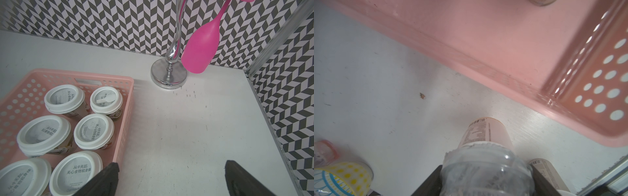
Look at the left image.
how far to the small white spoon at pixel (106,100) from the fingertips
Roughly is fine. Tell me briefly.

My estimate: 24 centimetres.

